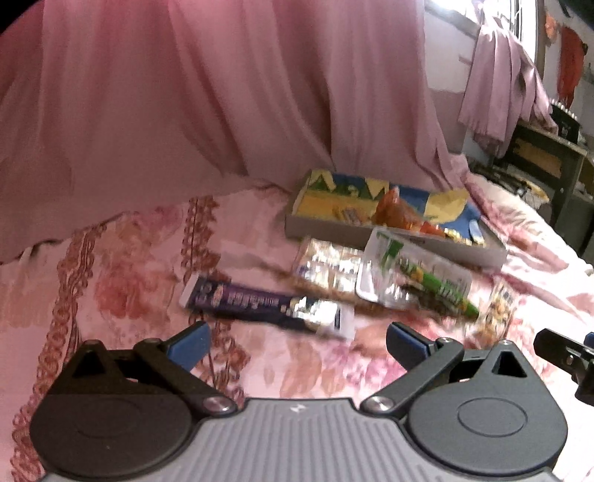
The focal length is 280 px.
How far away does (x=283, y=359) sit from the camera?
235 millimetres

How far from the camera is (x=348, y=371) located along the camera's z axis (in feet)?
0.763

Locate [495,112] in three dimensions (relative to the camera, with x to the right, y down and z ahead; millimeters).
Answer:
(626, -466, 623)

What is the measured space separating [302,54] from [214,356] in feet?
1.869

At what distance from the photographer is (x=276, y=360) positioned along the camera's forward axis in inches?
9.16

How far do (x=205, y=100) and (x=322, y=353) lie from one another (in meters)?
0.470

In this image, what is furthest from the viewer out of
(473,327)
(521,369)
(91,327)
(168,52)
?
(168,52)

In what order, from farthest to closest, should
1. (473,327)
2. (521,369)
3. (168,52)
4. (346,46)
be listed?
(346,46) > (168,52) > (473,327) > (521,369)

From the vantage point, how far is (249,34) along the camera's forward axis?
38.7 cm

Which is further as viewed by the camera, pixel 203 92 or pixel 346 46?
pixel 346 46

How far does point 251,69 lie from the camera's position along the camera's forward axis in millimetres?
428

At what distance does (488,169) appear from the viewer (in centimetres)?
66.5

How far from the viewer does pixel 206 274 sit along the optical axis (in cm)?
28.8

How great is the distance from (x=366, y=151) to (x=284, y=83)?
26.0 cm

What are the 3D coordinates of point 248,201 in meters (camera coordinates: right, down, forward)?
(-0.086, -0.094, 0.450)

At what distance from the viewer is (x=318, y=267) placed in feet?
1.002

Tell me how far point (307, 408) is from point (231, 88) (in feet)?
1.679

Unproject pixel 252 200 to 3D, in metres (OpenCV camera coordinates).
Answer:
(-0.078, -0.096, 0.453)

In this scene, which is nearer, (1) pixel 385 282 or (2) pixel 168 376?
(2) pixel 168 376

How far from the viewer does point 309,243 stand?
329 millimetres

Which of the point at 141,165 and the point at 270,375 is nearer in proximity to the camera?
the point at 270,375

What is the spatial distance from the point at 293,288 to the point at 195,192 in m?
0.267

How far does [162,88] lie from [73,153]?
20.9cm
